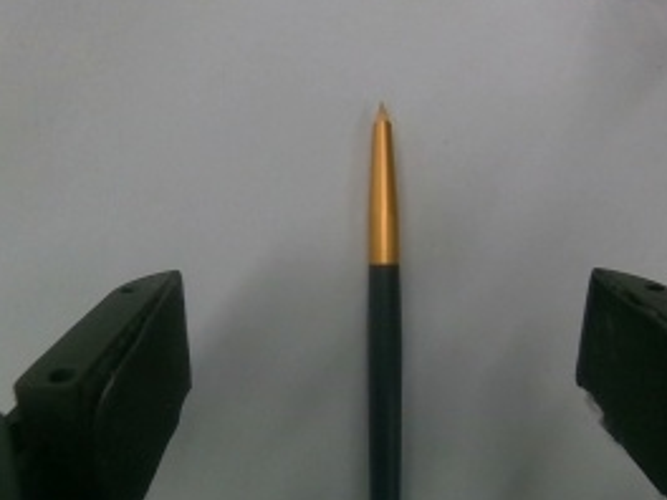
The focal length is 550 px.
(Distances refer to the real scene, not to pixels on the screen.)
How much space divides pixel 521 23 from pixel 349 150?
0.057 meters

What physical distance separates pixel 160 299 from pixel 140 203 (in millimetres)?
56

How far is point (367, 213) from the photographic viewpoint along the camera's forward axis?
137mm

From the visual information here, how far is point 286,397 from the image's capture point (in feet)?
0.428

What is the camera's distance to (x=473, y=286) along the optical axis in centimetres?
13.7

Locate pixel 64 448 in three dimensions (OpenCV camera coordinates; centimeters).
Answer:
(-3.1, 2.3, 6.2)

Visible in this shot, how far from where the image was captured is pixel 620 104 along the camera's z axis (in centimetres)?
14.5

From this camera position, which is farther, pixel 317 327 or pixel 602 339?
pixel 317 327

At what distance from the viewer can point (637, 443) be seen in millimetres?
83

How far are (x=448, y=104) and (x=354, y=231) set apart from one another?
0.041 metres

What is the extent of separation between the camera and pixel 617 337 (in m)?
0.087

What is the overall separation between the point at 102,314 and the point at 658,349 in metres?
0.079

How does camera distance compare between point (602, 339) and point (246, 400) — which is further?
point (246, 400)

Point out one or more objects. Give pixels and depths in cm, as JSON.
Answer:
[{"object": "pen", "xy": [382, 344], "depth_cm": 13.0}]

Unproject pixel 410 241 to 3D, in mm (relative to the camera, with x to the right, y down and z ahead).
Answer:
(19, -2, 137)

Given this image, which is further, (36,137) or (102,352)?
(36,137)

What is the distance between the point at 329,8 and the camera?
14.3cm

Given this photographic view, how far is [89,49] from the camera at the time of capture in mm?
138
